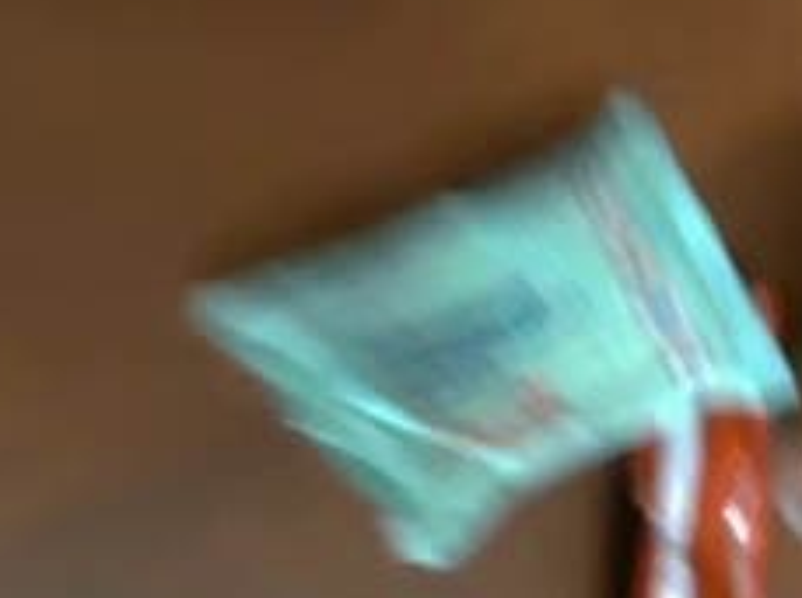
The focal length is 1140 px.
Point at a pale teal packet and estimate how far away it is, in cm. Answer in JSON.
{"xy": [481, 347], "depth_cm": 28.4}
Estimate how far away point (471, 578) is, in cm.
31.4
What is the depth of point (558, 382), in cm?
28.9
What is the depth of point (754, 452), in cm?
30.9
